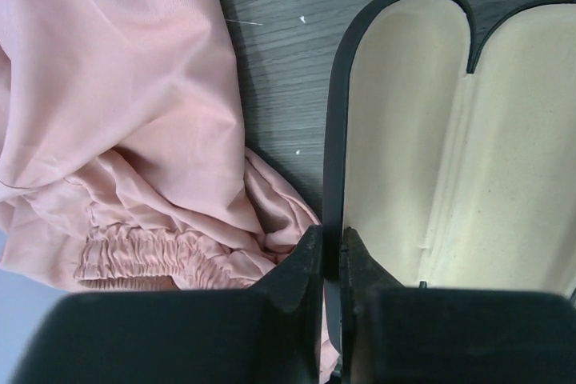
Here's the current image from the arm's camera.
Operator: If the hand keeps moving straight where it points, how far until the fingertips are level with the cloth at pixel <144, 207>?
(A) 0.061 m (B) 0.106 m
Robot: (A) 0.061 m
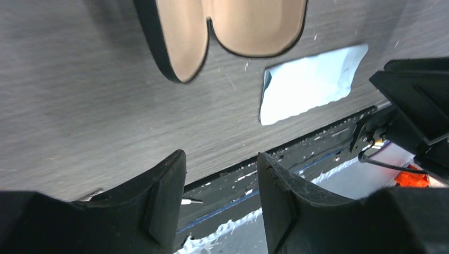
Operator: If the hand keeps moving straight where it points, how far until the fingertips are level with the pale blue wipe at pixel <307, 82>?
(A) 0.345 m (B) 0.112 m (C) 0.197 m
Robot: (B) 0.112 m
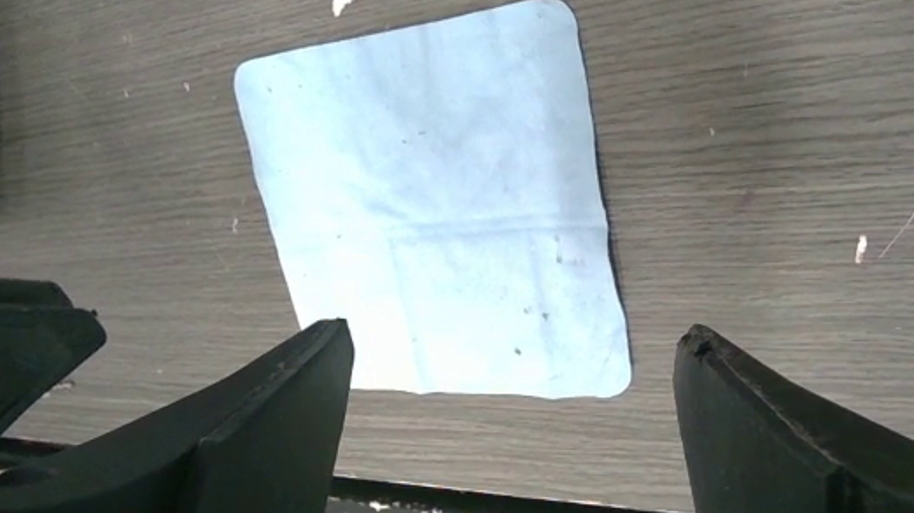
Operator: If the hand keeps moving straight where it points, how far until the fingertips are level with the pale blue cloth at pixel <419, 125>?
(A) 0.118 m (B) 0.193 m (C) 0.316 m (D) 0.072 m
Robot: (A) 0.118 m
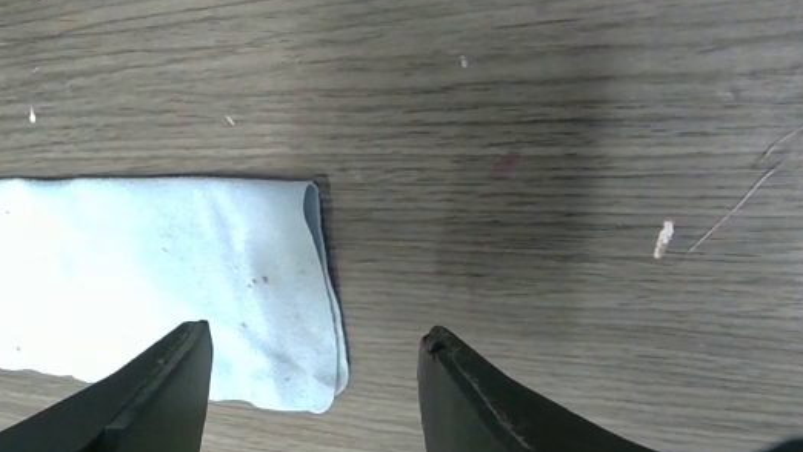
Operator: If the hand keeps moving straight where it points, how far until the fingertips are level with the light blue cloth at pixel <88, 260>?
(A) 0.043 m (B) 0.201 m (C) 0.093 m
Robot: (A) 0.043 m
